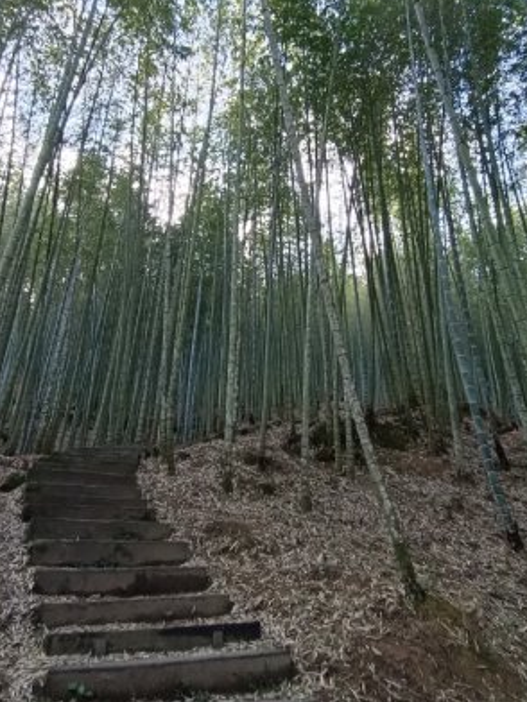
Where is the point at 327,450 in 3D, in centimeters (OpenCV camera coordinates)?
(80, 122, 645)

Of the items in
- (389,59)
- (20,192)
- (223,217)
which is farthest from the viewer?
(223,217)

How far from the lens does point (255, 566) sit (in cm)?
375

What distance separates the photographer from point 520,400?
4.31m

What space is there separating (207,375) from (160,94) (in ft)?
18.5

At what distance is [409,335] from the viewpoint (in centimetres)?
787

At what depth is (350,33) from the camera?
5.46m

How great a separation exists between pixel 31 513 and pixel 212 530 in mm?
1483

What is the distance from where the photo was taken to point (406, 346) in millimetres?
7741

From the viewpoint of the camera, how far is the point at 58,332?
8235 mm

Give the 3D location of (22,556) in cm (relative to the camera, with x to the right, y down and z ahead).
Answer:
(-167, 140, 359)

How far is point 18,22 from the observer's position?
4.82m

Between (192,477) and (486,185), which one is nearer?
(192,477)

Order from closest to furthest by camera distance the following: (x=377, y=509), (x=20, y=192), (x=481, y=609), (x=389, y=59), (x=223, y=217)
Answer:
(x=481, y=609), (x=377, y=509), (x=389, y=59), (x=20, y=192), (x=223, y=217)

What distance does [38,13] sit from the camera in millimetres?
5421

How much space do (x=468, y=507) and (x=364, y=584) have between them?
2.35 metres

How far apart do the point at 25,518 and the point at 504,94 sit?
7.43m

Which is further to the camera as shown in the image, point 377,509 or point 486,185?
point 486,185

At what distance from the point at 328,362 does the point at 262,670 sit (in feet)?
13.6

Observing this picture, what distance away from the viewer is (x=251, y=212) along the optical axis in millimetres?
8581

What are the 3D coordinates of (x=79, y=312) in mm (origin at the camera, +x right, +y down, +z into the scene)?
(-3408, -746, 9125)

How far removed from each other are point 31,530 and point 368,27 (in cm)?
619
